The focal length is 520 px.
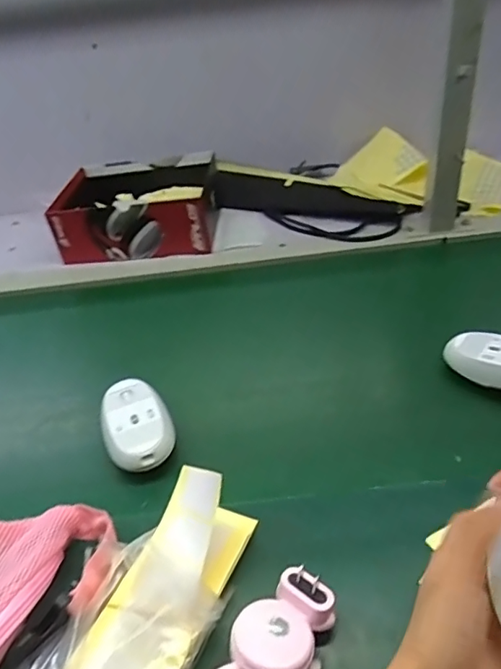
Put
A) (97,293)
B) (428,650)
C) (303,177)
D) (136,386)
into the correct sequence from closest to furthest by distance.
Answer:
(428,650), (136,386), (97,293), (303,177)

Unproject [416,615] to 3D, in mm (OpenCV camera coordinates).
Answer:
(87, 147, 275)

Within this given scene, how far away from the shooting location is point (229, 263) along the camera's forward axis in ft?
2.607

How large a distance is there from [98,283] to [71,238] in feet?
0.296

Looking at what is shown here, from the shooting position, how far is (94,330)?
741 millimetres

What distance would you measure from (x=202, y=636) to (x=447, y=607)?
0.160 meters

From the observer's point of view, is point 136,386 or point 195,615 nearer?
point 195,615

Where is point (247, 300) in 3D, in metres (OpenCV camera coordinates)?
(-0.005, -0.051, 0.771)

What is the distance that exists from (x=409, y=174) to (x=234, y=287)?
394mm

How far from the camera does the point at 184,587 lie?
35.8 centimetres

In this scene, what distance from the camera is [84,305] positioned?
73.8 cm

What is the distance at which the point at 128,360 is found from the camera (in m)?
0.752

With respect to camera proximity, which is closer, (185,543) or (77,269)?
(185,543)

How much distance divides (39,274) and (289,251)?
0.387m

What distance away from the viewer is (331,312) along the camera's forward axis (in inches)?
31.71

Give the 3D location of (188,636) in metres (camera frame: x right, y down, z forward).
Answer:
(-0.040, 0.194, 0.337)

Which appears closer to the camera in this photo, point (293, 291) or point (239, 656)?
point (239, 656)

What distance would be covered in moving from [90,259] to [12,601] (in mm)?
551

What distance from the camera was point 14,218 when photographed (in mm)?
982

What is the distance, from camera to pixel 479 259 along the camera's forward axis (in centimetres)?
75.0

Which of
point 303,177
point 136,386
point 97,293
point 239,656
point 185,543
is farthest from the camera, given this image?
point 303,177

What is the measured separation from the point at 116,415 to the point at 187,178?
20.90 inches

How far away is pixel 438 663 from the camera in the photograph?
9.97 inches
